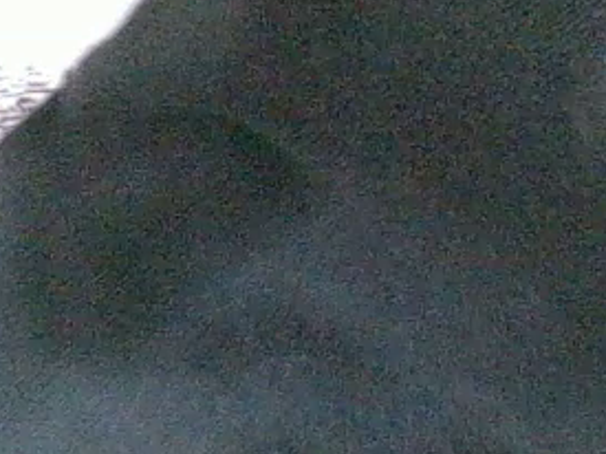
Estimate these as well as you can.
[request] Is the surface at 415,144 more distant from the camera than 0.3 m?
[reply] No.
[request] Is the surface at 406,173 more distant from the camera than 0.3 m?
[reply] No.
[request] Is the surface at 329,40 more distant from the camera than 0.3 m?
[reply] No.
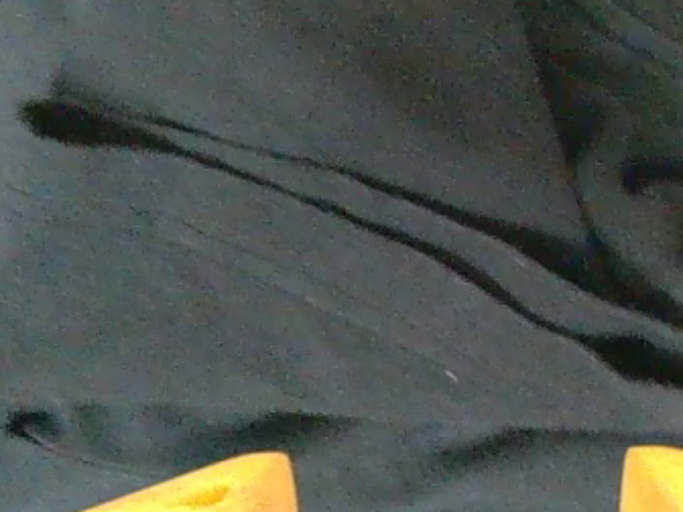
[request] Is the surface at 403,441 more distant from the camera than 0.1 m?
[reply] Yes.
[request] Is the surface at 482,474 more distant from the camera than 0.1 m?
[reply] Yes.
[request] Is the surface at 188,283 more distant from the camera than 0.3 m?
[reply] No.
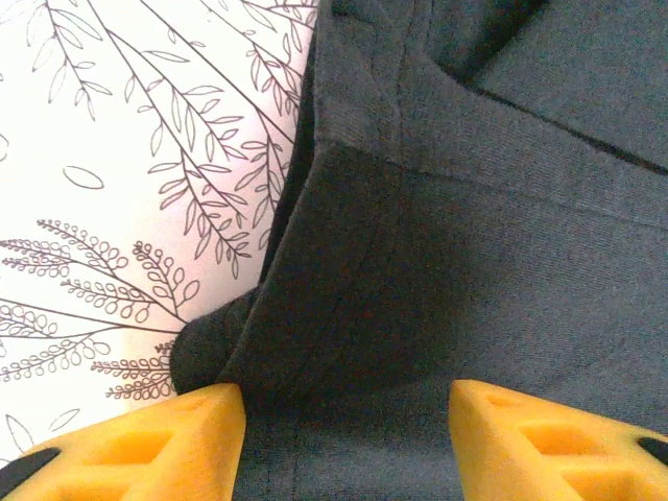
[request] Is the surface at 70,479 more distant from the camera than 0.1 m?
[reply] No.
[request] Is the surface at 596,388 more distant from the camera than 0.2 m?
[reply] No.
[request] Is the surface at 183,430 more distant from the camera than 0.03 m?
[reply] Yes.
